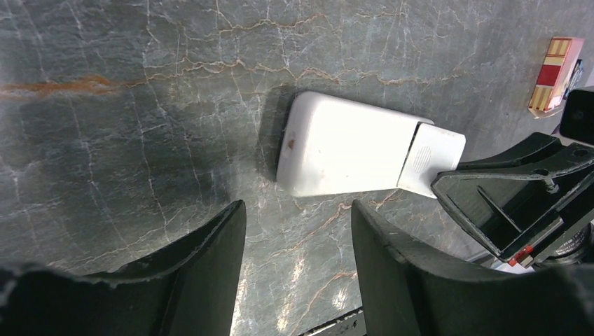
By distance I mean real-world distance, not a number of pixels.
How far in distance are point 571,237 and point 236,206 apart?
0.787 ft

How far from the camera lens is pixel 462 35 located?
0.784 ft

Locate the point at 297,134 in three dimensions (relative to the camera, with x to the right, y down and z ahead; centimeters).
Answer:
(-0.2, -1.6, 14.6)

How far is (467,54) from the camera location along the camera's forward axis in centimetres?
25.4

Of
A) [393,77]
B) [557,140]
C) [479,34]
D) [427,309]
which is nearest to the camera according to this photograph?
[427,309]

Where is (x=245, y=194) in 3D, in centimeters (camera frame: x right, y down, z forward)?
(-2.9, 1.3, 15.7)

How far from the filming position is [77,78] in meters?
0.098

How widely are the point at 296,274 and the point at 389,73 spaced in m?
0.149

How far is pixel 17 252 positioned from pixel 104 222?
0.086 feet

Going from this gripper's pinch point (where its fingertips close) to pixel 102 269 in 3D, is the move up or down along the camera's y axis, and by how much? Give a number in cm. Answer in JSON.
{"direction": "down", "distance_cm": 2.3}

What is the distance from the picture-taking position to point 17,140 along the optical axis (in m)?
0.094

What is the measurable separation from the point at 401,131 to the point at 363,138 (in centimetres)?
3.8

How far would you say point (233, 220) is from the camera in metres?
0.121

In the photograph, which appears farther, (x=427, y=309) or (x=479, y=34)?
(x=479, y=34)

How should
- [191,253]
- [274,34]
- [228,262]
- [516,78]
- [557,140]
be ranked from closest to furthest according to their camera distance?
[191,253] < [228,262] < [274,34] < [557,140] < [516,78]

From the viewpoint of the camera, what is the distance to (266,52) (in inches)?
5.39

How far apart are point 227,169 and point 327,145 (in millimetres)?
51

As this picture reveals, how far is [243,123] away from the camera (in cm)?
14.2

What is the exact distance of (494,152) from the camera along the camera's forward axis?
1.270 feet

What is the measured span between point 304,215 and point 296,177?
50 millimetres

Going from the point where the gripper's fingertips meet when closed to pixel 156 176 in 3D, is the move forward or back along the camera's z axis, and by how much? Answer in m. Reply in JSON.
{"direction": "back", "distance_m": 0.024}

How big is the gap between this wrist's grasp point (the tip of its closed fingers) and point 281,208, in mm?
30

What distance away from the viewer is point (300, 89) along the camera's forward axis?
15.6 centimetres

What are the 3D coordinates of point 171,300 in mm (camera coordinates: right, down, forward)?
(-28, 28, 64)

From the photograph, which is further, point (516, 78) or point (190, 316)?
point (516, 78)

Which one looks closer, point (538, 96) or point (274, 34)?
point (274, 34)

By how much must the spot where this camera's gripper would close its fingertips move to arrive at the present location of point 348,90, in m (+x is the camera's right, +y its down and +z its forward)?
(0.029, -0.065, 0.029)
